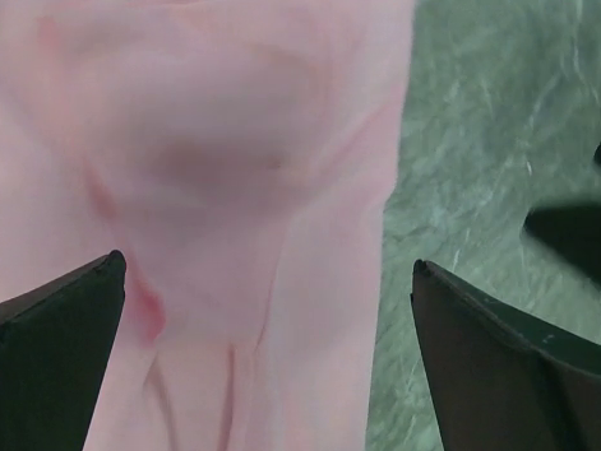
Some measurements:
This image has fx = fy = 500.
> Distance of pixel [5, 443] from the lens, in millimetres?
88 millimetres
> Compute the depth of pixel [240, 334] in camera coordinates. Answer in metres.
0.25 metres
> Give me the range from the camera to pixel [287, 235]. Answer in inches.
10 inches
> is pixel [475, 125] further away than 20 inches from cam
no
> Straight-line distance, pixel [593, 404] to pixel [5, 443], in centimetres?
9 centimetres
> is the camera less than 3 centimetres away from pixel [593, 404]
no
